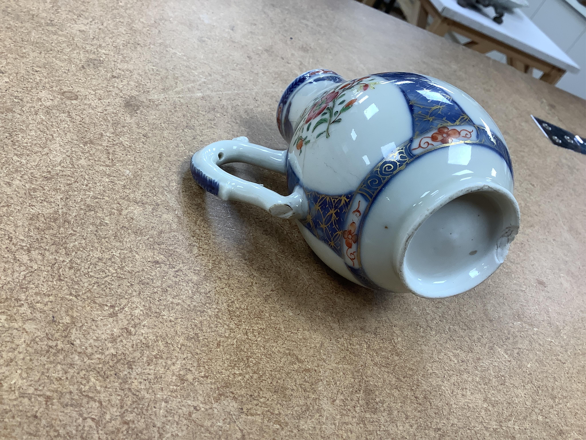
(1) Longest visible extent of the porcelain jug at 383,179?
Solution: That's around 0.124 m.
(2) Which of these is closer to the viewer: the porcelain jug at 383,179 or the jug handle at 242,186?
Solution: That's the porcelain jug.
